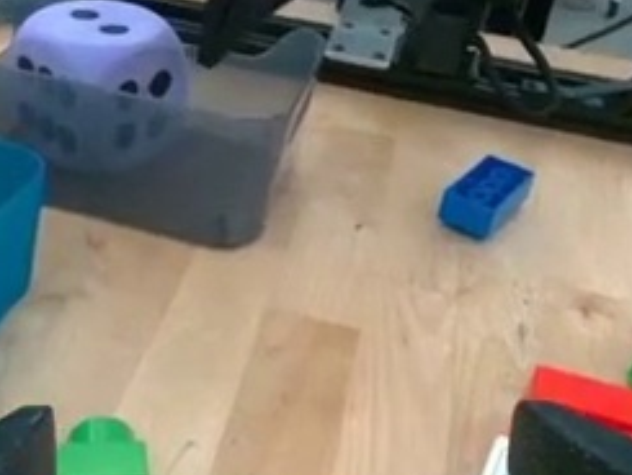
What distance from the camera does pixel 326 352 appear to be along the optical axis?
0.398m

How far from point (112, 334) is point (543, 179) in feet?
1.064

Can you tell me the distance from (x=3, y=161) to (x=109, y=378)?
114mm

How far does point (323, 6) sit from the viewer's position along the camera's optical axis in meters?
0.758

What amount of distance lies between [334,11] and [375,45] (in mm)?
91

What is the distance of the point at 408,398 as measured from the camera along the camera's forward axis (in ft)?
1.255

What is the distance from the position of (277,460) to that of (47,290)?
0.147 meters

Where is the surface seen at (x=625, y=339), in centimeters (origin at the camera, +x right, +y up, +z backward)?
(15.5, -5.3, -44.7)

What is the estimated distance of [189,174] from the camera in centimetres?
44.3

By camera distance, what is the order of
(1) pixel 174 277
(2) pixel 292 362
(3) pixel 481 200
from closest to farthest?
(2) pixel 292 362, (1) pixel 174 277, (3) pixel 481 200

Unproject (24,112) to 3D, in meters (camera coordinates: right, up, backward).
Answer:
(-0.154, 0.066, -0.428)

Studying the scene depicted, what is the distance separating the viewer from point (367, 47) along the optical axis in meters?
0.668

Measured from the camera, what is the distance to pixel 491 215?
1.615ft

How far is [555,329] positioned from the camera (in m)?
0.445

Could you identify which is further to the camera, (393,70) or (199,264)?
(393,70)

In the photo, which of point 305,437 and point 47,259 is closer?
point 305,437

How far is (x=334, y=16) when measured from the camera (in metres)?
0.733

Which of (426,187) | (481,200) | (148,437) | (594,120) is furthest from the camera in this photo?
(594,120)

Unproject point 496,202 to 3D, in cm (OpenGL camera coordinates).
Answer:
(10.1, 1.9, -50.0)

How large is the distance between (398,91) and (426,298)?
0.246 meters

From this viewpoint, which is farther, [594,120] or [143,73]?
[594,120]

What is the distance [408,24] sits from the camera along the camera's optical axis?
0.664 meters

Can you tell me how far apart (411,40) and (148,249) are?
305mm
